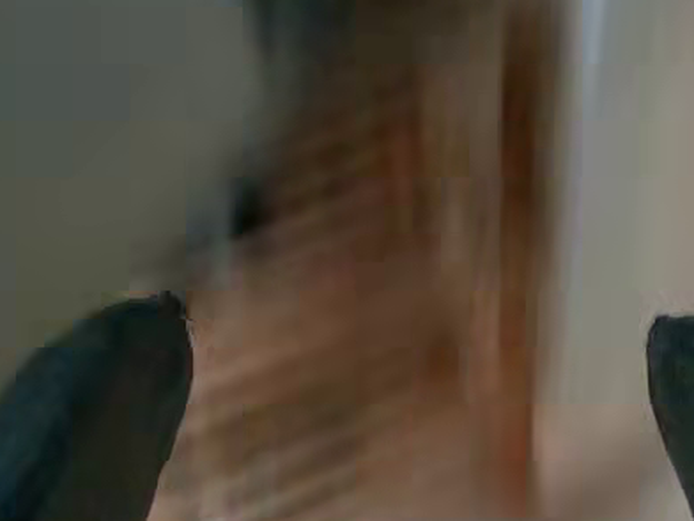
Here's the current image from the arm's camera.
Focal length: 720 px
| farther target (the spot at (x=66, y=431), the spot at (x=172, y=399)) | the spot at (x=172, y=399) |
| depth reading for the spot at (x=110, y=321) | 8.5 centimetres |
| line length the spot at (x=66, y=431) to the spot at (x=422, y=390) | 70.0 centimetres |
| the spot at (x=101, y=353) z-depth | 7.6 centimetres |
